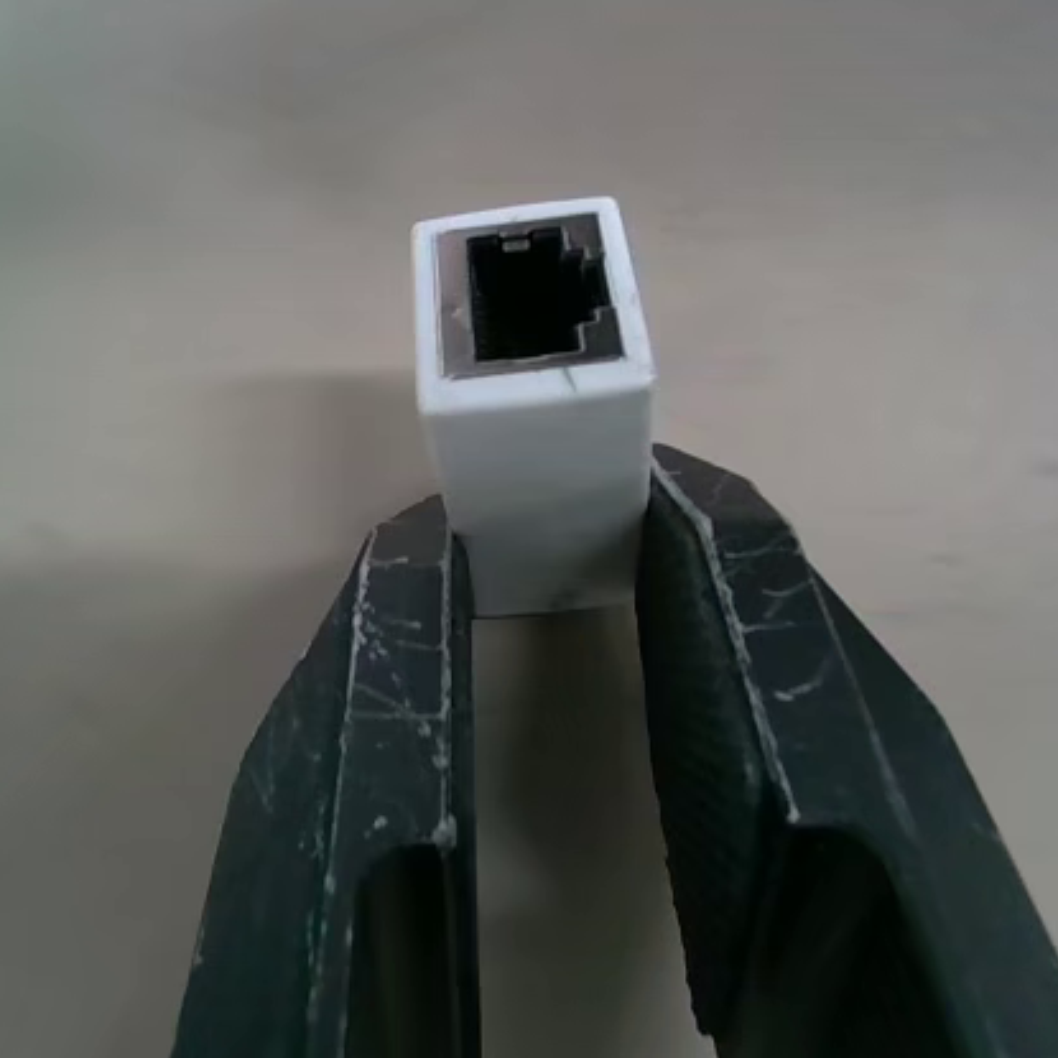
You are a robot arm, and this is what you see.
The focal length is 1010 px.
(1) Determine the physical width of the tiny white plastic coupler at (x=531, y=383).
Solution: 0.7 in
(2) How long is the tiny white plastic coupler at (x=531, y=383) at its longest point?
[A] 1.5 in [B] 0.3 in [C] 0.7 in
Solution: A
